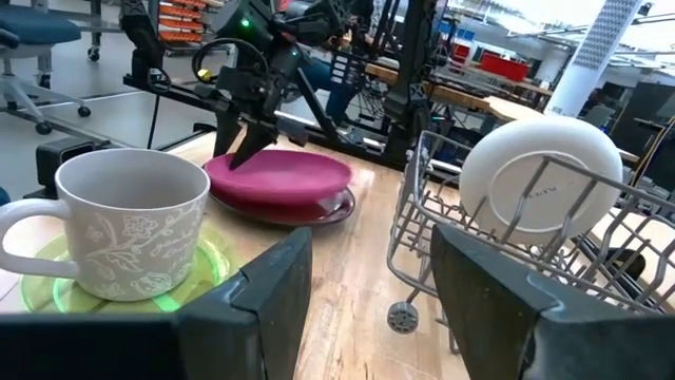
Along the camera's viewing axis, the surface at [561, 49] is 4313mm out.
The surface at [178, 211] lies at roughly 250mm from the camera.
The surface at [138, 322] and the surface at [372, 298] sit about 341mm from each other.
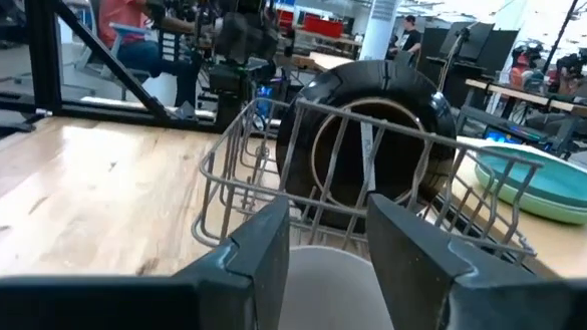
Along the camera's viewing axis, the surface at [271, 34] is 577mm out.
The surface at [549, 19] lies at roughly 4114mm from the camera.
The surface at [549, 19] and the surface at [310, 284] sit about 5425mm from each other.
